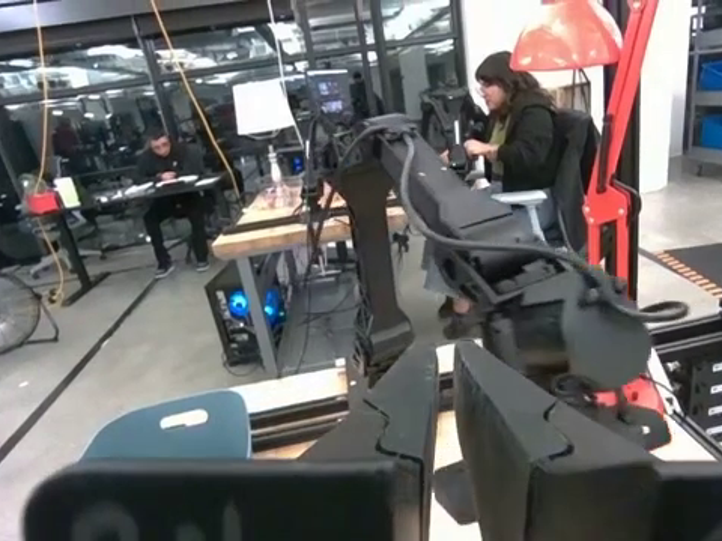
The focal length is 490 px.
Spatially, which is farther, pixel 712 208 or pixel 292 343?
pixel 712 208

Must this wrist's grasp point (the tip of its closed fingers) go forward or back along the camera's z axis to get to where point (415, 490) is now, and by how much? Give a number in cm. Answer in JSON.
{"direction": "back", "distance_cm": 6.3}

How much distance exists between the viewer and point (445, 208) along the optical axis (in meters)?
0.41

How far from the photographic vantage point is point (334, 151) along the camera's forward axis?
54.9cm

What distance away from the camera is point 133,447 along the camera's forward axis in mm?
649

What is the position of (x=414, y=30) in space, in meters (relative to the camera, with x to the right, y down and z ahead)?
(0.522, -2.323, 4.693)

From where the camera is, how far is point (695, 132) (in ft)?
14.91

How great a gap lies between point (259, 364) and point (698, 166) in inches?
192.28

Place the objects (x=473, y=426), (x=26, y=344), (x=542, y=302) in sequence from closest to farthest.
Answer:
(x=473, y=426) < (x=542, y=302) < (x=26, y=344)

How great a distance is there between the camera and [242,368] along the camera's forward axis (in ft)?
8.77

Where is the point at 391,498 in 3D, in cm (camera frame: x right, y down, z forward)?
(0.2, 1.7, 3.6)

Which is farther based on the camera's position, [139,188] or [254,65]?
[254,65]

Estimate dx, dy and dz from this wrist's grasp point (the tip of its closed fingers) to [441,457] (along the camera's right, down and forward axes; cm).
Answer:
(8.7, 22.7, 52.5)

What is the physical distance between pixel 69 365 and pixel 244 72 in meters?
2.94

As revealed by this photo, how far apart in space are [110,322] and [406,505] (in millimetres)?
4098

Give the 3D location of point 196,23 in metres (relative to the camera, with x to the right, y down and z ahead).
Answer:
(-1.469, -2.222, 4.501)

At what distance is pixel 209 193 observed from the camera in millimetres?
4360

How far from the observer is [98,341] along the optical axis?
11.133ft

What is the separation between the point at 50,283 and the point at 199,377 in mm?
2820

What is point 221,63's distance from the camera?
460.5 centimetres

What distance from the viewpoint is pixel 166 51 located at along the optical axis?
14.978 ft

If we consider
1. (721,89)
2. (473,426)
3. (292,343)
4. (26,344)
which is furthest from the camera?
(721,89)

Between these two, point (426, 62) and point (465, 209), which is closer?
point (465, 209)

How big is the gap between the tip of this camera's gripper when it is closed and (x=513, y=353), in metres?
0.25

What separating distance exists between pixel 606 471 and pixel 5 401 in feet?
11.58

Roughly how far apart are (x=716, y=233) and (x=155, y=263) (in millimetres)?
4759

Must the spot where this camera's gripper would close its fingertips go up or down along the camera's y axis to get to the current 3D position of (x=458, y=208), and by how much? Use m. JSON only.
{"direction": "up", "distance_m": 0.073}
